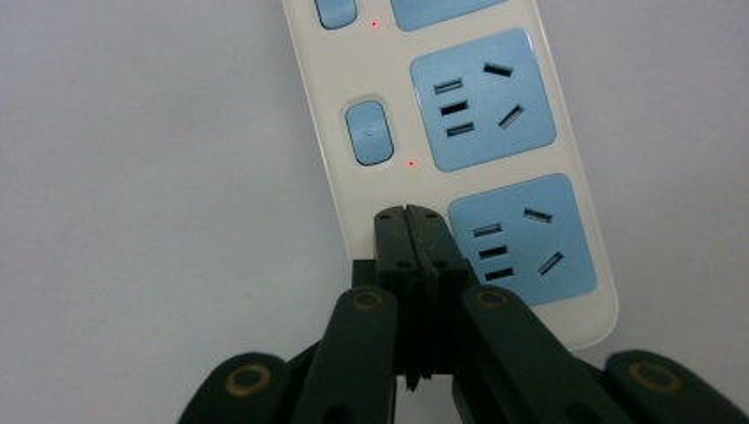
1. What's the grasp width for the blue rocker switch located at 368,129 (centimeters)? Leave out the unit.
1.1
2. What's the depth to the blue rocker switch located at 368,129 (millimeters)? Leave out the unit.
112
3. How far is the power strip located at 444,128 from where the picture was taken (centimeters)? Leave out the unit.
10.9
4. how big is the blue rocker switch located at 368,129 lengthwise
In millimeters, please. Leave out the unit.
18
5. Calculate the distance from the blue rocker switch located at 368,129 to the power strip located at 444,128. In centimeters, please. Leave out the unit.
2.2
